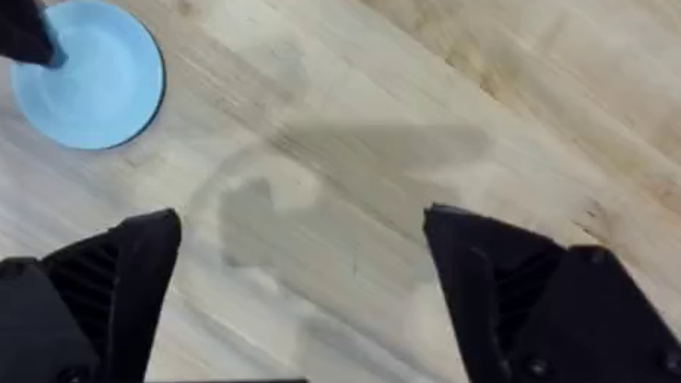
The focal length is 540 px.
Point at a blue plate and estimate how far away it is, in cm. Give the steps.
Location: (88, 100)
Edges: (54, 138), (129, 15)
Apparent span = √((129 − 54)² + (138 − 15)²) = 144 px
Physical span ≈ 11.2 cm
Depth = focal length × physical span ÷ apparent span = 540 × 11.2 ÷ 144 = 42.0 cm
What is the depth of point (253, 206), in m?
0.44
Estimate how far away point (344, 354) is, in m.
0.46
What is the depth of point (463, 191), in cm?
44.8
